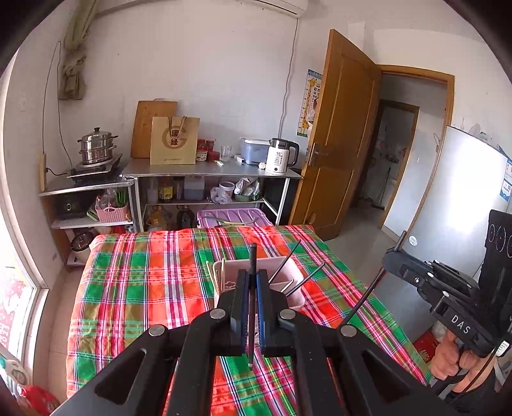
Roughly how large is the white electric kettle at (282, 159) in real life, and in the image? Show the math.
Actual size ≈ 23.7 cm
Endpoints: (280, 174), (285, 139)
Size in pixels = √((285 - 280)² + (174 - 139)²) = 35 px
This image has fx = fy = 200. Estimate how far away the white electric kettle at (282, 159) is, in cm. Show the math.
Depth = focal length · actual size / size in pixels = 200 · 23.7 / 35 = 135.4 cm
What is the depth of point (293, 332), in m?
0.070
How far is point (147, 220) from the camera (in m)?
1.355
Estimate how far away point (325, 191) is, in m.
1.604
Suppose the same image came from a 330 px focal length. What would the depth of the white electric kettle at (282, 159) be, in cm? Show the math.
Depth = focal length · actual size / size in pixels = 330 · 23.7 / 35 = 223.5 cm
